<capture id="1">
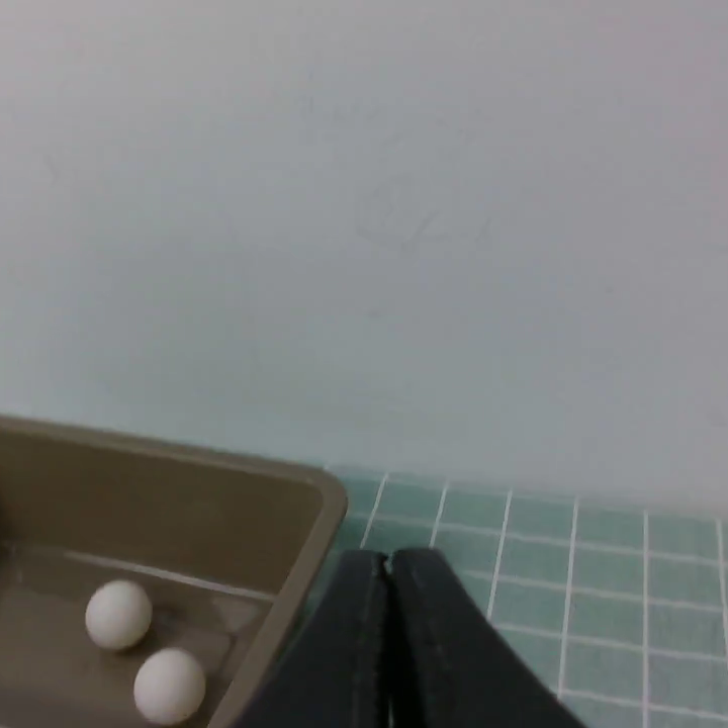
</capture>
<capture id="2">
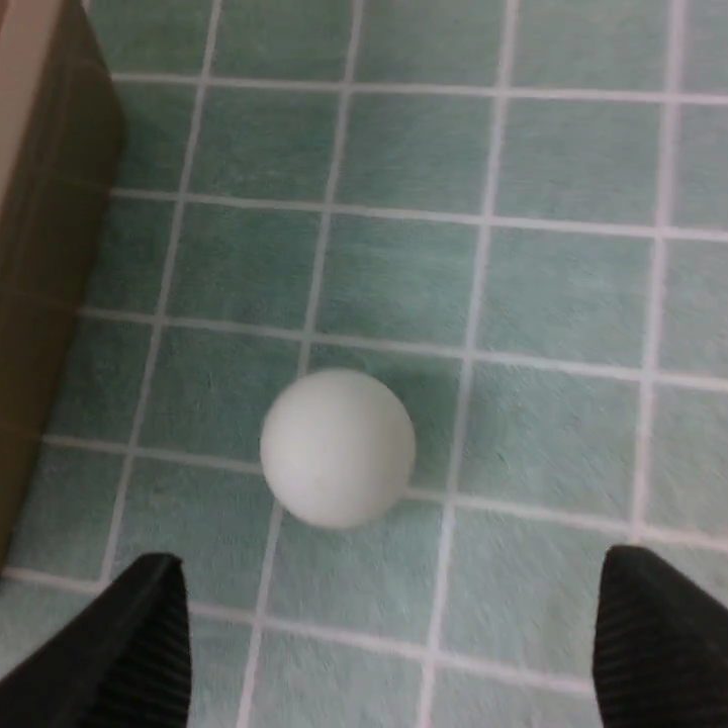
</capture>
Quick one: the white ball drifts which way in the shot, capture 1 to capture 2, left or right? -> Right
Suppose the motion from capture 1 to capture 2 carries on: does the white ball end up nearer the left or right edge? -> Right
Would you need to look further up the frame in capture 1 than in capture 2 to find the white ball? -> No
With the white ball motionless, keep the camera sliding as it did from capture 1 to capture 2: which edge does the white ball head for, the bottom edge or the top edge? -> The top edge
